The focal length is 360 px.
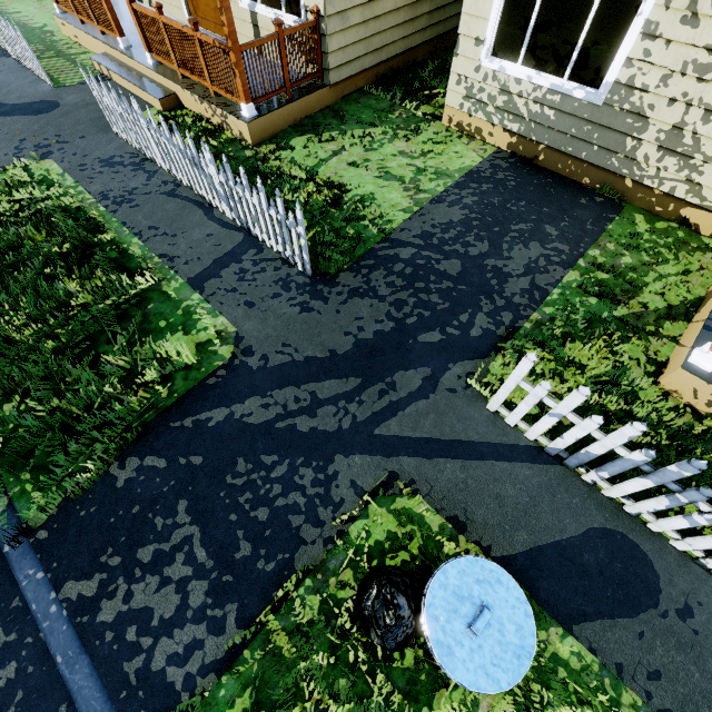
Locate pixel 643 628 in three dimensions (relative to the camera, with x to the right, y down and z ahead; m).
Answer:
(2.31, 2.19, 2.87)

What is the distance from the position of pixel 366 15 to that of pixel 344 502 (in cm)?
836

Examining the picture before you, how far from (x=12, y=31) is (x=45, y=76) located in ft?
2.61

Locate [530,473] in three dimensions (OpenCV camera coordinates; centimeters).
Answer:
(171, 116, 351)

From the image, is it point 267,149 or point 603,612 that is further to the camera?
point 267,149

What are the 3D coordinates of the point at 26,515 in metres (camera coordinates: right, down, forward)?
(-3.06, 1.48, 3.30)

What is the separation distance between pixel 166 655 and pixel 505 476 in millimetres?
3297

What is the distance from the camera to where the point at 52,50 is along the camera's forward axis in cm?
895

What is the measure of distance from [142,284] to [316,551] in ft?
13.2

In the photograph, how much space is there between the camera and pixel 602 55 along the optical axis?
4699 millimetres

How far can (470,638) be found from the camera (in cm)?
209

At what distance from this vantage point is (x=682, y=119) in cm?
452

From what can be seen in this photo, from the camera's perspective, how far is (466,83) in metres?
6.02

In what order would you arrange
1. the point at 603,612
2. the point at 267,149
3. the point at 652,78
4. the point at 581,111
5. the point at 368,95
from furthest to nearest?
the point at 368,95, the point at 267,149, the point at 581,111, the point at 652,78, the point at 603,612

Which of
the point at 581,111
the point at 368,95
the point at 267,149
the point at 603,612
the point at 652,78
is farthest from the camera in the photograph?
the point at 368,95

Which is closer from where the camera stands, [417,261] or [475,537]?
[475,537]

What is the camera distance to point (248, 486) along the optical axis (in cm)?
348

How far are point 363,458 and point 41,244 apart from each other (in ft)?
17.7

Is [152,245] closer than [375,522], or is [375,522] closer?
[375,522]

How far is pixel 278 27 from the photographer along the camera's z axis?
5.76 metres

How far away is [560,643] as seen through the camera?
9.20 ft

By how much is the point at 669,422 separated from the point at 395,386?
279 centimetres

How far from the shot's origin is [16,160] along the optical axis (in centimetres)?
629
